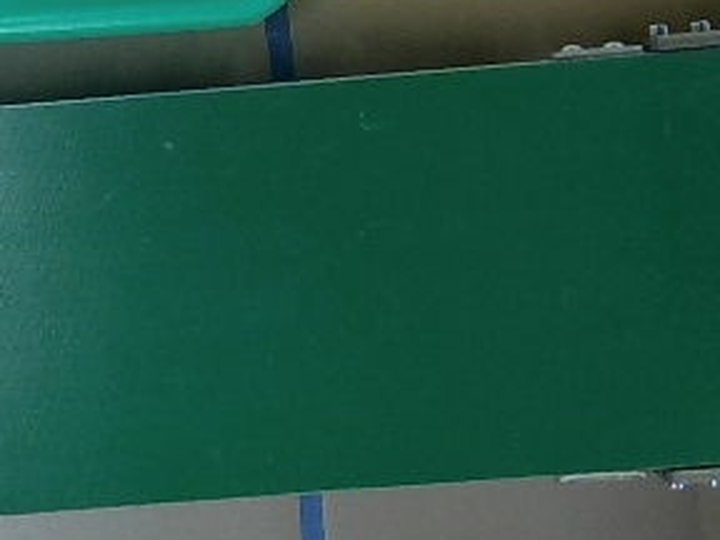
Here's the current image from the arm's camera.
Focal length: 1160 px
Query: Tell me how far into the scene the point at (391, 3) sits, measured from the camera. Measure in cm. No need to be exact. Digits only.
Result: 48
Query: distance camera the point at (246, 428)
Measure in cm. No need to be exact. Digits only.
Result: 42
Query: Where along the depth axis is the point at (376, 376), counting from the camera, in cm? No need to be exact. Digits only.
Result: 43
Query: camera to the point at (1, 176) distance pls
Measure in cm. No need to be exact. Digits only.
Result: 41
